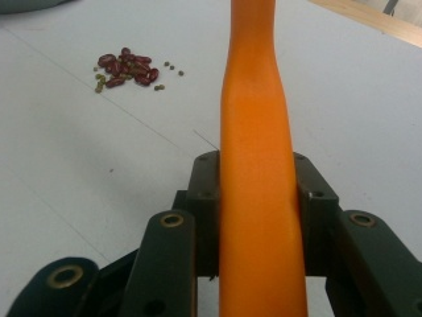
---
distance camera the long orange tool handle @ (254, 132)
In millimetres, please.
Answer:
96 mm
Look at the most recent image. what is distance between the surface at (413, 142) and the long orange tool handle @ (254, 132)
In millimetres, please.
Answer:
224 mm
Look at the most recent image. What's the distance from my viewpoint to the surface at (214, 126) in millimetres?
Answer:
244 mm
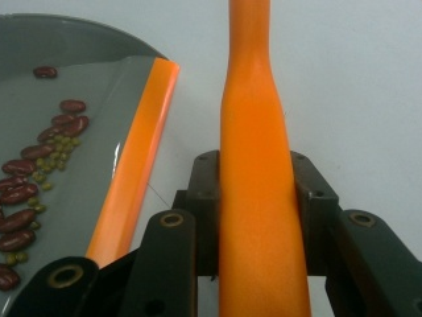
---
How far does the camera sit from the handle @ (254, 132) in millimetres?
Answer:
96 mm
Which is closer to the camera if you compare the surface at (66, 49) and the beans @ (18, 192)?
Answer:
the beans @ (18, 192)
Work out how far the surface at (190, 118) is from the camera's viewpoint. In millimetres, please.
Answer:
180 mm
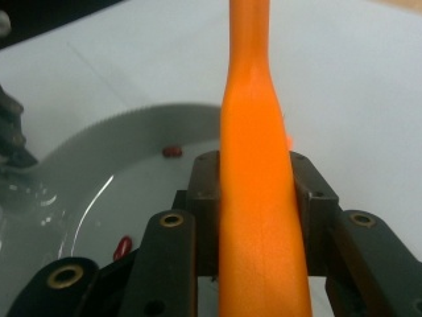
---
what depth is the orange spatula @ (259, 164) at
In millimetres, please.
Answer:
89 mm
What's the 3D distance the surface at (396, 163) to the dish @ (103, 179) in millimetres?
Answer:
202 mm
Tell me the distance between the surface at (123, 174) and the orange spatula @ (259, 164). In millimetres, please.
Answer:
147 mm
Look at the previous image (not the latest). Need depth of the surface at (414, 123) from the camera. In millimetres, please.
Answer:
183 mm
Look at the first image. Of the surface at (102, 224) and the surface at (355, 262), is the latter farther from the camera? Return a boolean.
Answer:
false
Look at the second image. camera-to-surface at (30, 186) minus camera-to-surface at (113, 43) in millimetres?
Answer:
-43 mm
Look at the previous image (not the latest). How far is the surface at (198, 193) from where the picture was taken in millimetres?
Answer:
79 mm
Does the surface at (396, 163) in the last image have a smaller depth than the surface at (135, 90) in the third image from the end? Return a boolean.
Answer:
true
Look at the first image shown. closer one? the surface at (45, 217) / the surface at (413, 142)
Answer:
the surface at (45, 217)
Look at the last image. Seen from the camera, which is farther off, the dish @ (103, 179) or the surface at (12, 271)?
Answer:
the dish @ (103, 179)
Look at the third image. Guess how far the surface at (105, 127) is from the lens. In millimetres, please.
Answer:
200 mm
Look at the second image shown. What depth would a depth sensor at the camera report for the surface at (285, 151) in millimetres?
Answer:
92 mm
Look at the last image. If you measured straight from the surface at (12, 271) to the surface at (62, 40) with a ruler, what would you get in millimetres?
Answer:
286 mm
